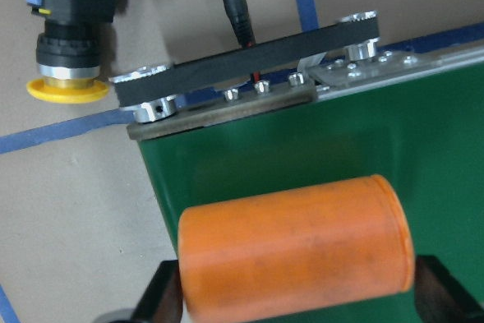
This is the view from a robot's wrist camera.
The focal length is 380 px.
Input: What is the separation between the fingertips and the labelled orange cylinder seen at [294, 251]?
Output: The gap between the jaw tips and the labelled orange cylinder seen at [294, 251] is about 0.027 meters.
